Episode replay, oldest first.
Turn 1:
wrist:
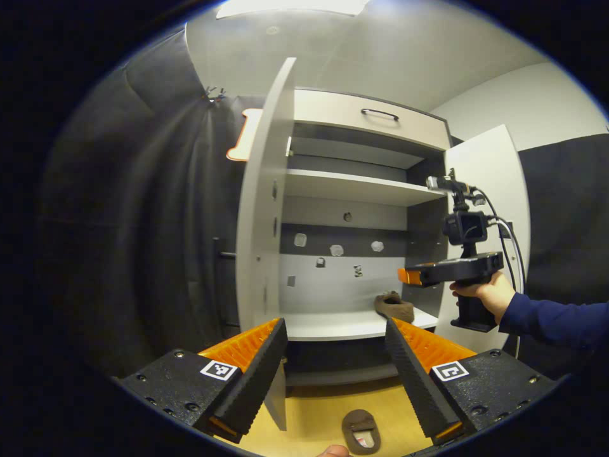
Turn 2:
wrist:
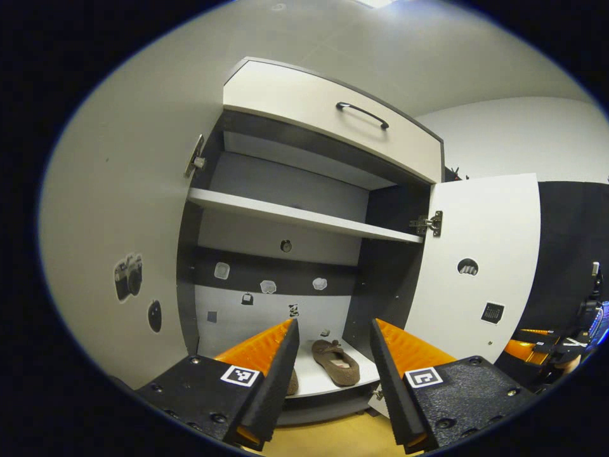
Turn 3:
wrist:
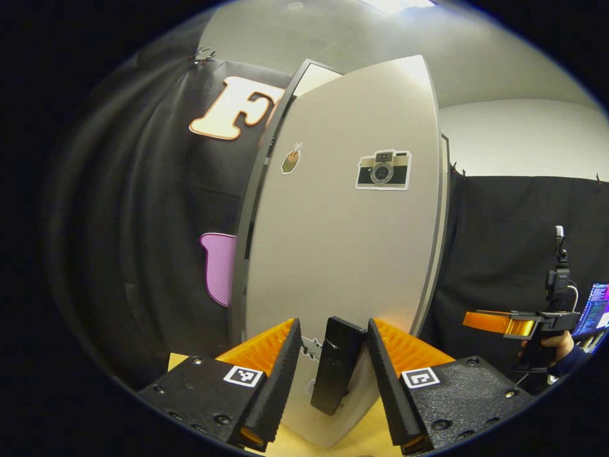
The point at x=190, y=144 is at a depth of 55 cm.
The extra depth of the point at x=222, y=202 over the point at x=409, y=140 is 49 cm.
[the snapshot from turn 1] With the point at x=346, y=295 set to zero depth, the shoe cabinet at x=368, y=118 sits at -24 cm.
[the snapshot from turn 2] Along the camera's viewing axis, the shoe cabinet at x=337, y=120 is 35 cm out.
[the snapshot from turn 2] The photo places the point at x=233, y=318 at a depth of 55 cm.
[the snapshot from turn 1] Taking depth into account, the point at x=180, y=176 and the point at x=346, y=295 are 90 cm apart.
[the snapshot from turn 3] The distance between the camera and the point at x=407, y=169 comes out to 13 cm.
